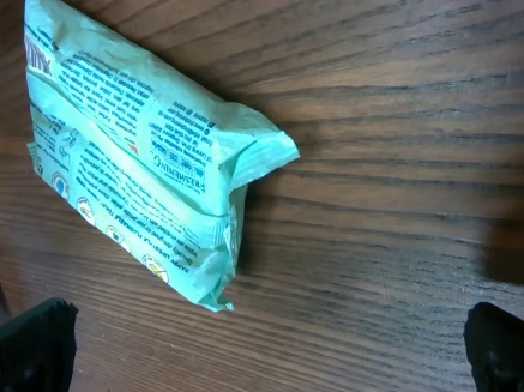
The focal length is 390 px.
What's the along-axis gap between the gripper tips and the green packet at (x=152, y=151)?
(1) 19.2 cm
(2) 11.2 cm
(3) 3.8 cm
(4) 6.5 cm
3
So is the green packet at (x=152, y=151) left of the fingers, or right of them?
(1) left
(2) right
1
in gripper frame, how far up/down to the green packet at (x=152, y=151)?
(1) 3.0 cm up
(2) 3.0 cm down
1
